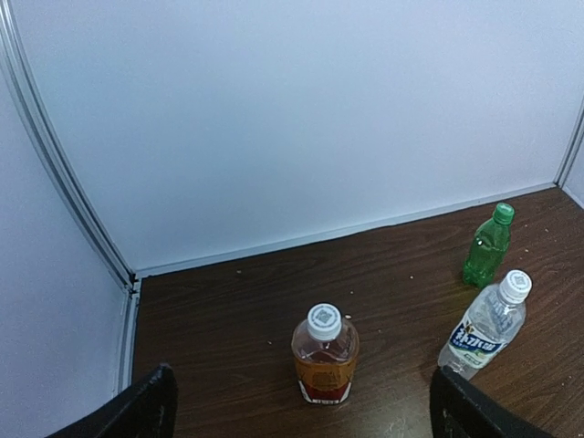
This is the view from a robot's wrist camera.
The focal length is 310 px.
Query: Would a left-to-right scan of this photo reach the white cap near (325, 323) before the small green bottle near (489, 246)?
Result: yes
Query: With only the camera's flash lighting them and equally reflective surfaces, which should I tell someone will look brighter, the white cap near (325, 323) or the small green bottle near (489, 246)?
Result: the white cap
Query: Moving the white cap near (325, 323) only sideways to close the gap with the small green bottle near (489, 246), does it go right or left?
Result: right
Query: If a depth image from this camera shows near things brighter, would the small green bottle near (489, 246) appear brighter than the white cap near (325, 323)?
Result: no
